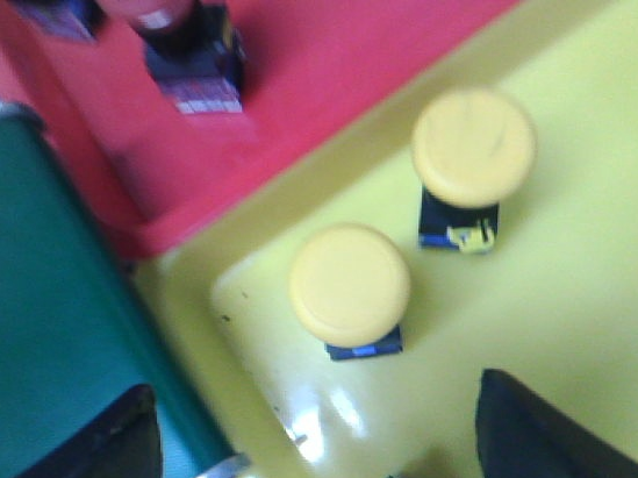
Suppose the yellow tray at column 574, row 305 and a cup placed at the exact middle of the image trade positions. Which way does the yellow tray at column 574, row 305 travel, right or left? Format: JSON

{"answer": "left"}

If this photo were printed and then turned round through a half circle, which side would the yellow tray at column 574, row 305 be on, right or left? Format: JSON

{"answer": "left"}

